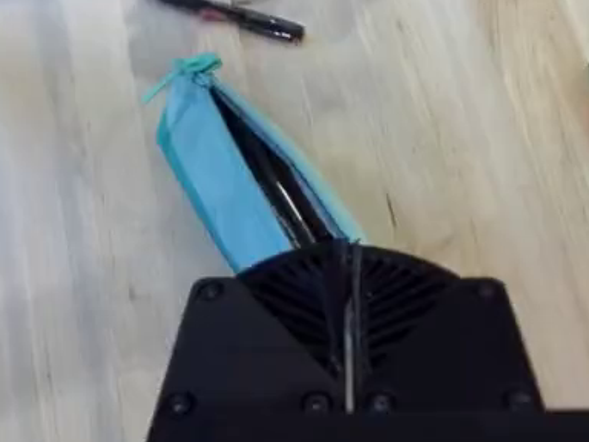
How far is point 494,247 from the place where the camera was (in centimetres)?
46.2

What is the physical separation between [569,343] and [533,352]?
3.4 centimetres

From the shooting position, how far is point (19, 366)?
1.361 feet

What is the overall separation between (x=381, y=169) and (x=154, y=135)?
188 millimetres

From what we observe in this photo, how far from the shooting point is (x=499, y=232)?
46.6cm

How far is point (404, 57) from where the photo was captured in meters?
0.498

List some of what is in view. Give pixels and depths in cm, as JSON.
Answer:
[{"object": "bag", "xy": [238, 166], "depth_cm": 37.3}, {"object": "pen", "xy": [224, 13], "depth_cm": 48.6}]

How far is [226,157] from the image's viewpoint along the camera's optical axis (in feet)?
1.240

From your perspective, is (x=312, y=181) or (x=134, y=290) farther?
(x=134, y=290)

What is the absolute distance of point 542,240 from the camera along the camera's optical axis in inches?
18.40

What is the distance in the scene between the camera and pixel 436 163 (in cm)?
47.6

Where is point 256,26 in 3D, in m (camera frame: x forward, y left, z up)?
(0.485, 0.032, 0.168)

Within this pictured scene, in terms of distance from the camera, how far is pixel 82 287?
43.0cm

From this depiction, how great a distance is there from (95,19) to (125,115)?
0.300ft

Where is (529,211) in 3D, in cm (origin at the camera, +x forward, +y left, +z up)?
(47.3, -20.5, 0.9)

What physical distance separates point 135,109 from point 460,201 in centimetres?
28.0

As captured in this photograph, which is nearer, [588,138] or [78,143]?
[78,143]

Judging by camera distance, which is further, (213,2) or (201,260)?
(213,2)
